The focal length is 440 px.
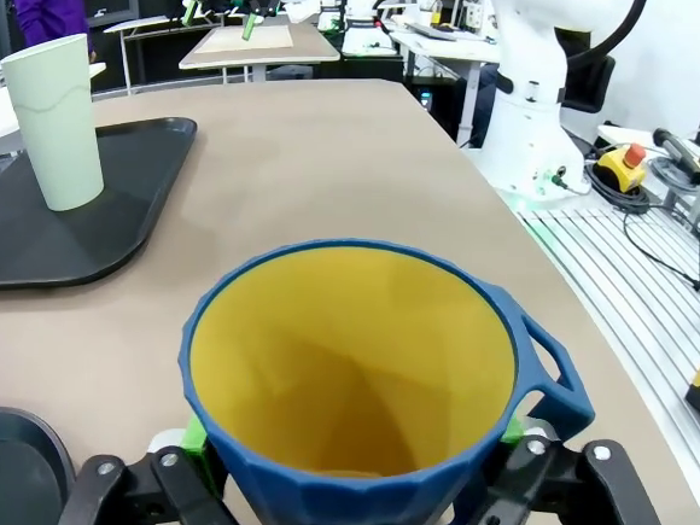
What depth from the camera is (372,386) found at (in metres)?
0.138

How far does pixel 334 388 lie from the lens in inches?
5.45

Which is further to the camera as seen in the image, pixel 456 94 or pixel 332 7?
pixel 456 94

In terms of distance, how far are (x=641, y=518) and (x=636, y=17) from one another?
28.38 inches

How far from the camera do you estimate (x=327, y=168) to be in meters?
0.442

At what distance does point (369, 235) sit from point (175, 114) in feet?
1.364

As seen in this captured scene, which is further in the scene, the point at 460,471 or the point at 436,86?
the point at 436,86

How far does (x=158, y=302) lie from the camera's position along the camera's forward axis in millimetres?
269

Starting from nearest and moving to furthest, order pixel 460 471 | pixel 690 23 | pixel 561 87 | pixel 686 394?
pixel 460 471
pixel 686 394
pixel 561 87
pixel 690 23

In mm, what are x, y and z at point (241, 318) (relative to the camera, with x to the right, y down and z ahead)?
(-28, 15, 112)

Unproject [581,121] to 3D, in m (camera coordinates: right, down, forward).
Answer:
(1.836, -1.122, 3.016)

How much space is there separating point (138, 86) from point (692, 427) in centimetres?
464.3

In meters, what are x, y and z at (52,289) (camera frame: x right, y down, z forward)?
(-0.222, 0.020, 0.274)

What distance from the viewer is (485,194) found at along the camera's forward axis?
412 millimetres

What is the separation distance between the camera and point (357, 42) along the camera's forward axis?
5.235ft

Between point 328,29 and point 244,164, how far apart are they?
6.663 ft

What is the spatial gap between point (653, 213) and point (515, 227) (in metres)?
0.563

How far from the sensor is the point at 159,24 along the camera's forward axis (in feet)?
11.051

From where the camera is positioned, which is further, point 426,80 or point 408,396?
point 426,80

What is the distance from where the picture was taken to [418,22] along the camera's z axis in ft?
7.746

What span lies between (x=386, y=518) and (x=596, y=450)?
52 millimetres

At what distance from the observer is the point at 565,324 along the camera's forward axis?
267mm

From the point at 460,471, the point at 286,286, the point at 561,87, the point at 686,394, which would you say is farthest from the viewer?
the point at 561,87
